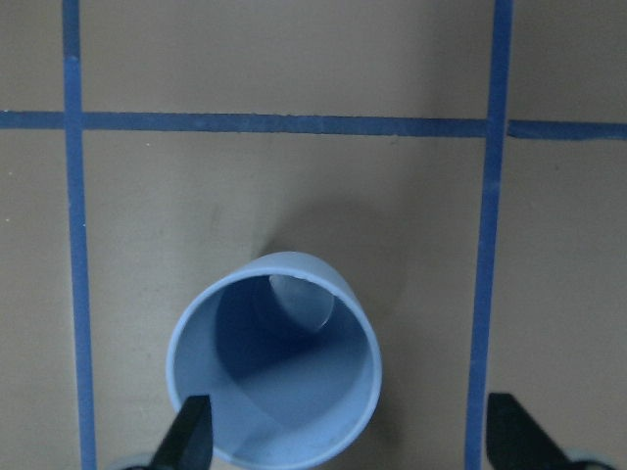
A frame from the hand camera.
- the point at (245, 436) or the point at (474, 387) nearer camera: the point at (245, 436)
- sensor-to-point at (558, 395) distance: 26.9 centimeters
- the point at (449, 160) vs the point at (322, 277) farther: the point at (449, 160)
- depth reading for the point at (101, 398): 27.8 centimeters
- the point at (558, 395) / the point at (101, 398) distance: 27.7 centimeters
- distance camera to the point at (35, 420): 28.1 centimeters
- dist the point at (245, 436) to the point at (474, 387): 15.0 centimeters
